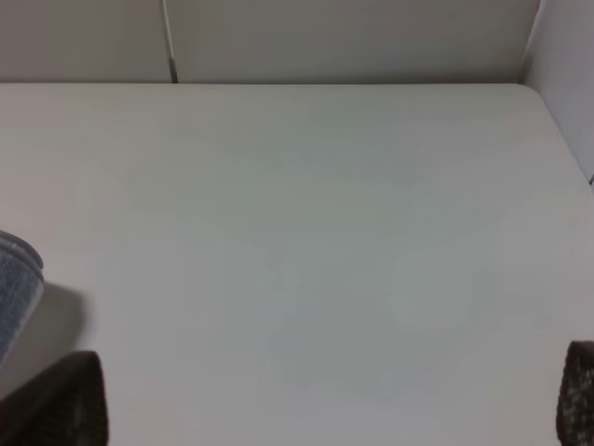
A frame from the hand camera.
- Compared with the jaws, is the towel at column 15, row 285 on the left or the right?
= left
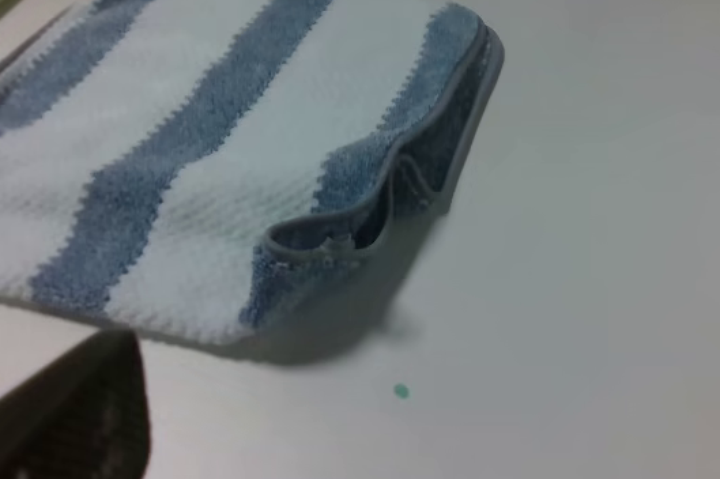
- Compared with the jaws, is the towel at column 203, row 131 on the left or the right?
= left
